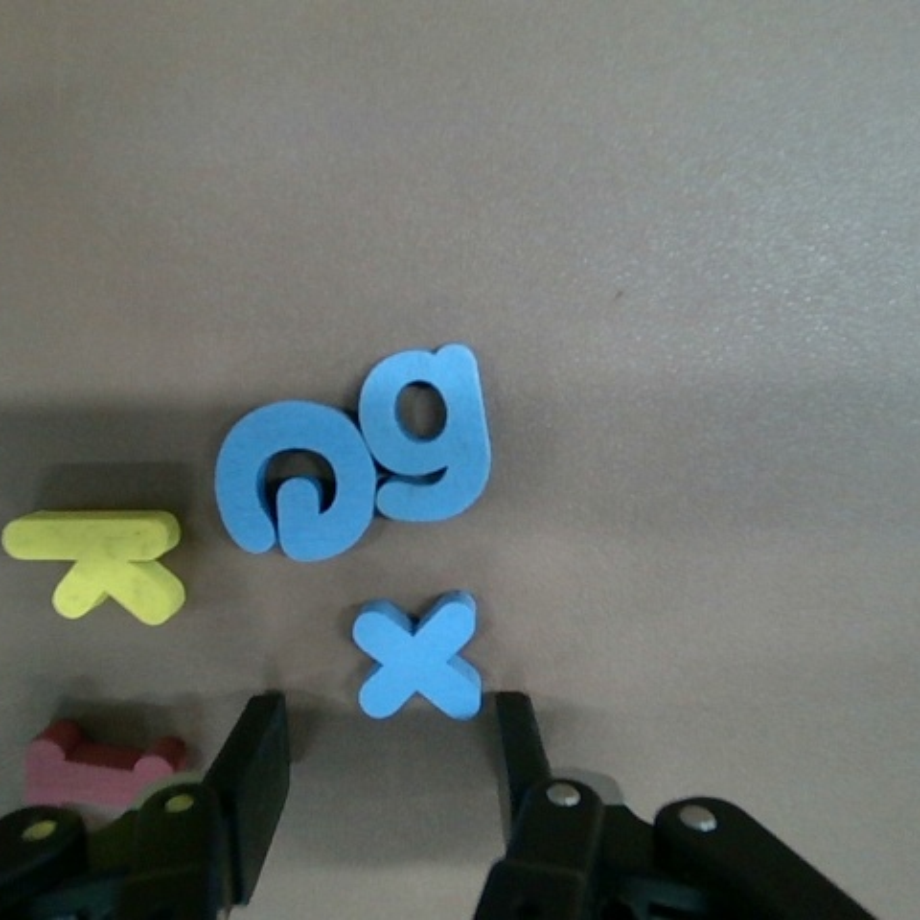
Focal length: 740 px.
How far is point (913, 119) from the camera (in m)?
0.136
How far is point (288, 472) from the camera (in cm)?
14.9
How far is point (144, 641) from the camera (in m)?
0.157
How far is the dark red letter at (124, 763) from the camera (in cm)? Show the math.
Actual size ≈ 3.3 cm
Edges: (25, 761), (182, 765)
Apparent size = √((182 − 25)² + (765 − 761)²) = 157 px
Distance from the camera = focal length × actual size / apparent size = 740 × 3.3 / 157 = 15.6 cm
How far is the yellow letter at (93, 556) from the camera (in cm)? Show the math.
Actual size ≈ 2.0 cm
Edges: (93, 510), (93, 608)
Apparent size = 608 − 510 = 98 px
Distance from the camera = focal length × actual size / apparent size = 740 × 2.0 / 98 = 15.1 cm
